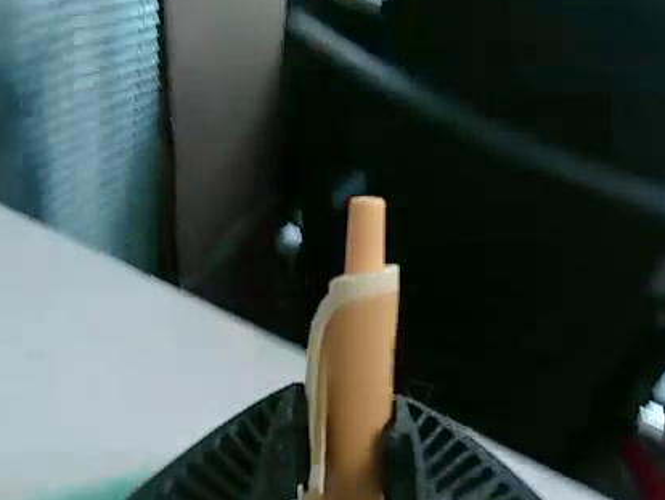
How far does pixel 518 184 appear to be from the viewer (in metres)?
0.617

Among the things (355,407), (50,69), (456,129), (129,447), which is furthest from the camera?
(50,69)

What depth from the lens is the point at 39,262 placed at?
543 millimetres

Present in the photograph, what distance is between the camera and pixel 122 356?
1.635 feet

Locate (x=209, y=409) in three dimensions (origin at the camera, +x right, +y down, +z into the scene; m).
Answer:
(-0.082, 0.106, 0.480)

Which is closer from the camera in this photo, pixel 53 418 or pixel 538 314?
pixel 53 418

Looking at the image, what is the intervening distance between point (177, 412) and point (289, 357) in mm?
94

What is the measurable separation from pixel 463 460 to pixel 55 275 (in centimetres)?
47.9

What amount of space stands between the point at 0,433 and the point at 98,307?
0.388 ft

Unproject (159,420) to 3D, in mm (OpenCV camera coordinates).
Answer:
(-110, 109, 464)

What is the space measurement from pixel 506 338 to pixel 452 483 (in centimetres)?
65.1

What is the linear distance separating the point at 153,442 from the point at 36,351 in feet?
0.339

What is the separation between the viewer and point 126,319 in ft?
1.716

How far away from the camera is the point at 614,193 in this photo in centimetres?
61.3

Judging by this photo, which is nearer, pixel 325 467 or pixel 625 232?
pixel 325 467

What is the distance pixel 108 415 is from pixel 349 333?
37.0 cm

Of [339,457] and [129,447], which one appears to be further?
[129,447]

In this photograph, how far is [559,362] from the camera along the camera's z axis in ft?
2.478

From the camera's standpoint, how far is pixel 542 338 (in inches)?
28.99

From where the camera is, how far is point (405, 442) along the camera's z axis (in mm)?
123

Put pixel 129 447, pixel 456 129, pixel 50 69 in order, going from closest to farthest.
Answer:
pixel 129 447 → pixel 456 129 → pixel 50 69

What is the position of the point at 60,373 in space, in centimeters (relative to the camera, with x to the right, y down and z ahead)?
(-17.6, 8.0, 47.5)

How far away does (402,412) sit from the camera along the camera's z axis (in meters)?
0.137
